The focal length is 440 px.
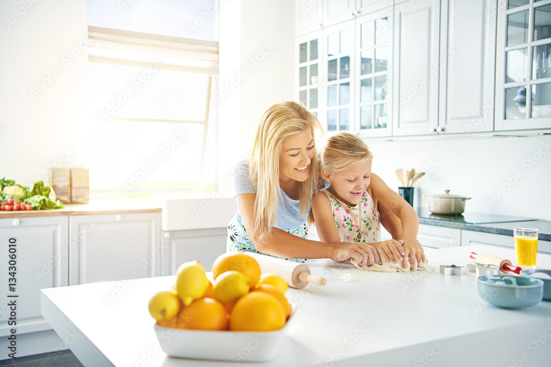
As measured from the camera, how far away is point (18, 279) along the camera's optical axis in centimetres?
265

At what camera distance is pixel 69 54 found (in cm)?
335

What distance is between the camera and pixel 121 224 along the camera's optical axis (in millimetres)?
2967

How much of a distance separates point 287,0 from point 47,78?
7.23 feet

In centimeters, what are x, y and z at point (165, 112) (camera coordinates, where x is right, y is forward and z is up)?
(-205, 816, 132)

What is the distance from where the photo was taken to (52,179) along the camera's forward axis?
323 centimetres

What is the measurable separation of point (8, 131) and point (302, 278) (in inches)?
115

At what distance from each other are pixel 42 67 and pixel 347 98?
2.27 meters

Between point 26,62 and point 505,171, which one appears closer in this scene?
point 505,171

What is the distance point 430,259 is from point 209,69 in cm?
315

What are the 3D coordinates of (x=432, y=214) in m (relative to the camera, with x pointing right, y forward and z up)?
(0.98, 2.72, -0.19)

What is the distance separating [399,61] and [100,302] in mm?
2471

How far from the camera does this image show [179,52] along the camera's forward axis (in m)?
3.91

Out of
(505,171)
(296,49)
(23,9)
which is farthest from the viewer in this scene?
(296,49)

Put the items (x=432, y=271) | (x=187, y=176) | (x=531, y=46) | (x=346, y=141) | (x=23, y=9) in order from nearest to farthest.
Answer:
(x=432, y=271) < (x=346, y=141) < (x=531, y=46) < (x=23, y=9) < (x=187, y=176)

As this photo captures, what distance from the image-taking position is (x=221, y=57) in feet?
13.4

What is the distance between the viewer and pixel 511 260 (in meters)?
1.45

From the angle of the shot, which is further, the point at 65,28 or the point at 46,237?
the point at 65,28

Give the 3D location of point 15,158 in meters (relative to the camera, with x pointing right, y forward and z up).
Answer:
(-1.87, 3.16, 0.18)

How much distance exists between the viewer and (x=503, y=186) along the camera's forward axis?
2.66 meters

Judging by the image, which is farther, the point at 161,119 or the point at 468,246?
the point at 161,119

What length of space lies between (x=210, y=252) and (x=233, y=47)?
1.86 m

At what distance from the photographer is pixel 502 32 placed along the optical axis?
230 centimetres
